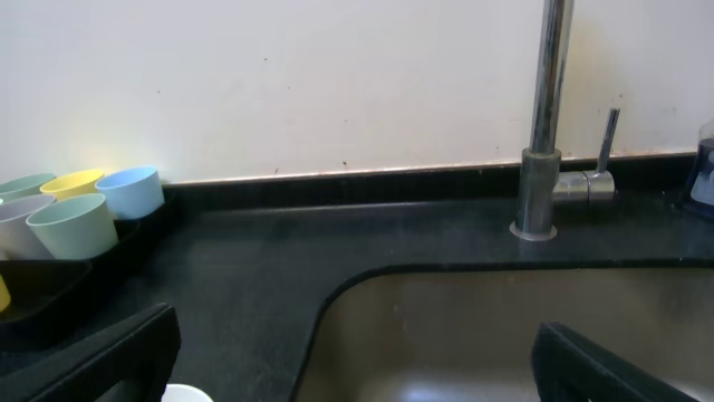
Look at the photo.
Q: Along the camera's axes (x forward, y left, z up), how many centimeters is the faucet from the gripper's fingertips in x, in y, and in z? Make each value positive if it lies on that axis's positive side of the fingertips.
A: (26.8, -19.6, 4.9)
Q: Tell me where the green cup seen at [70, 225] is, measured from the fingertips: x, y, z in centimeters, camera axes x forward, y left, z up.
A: (28.3, 30.1, 0.9)
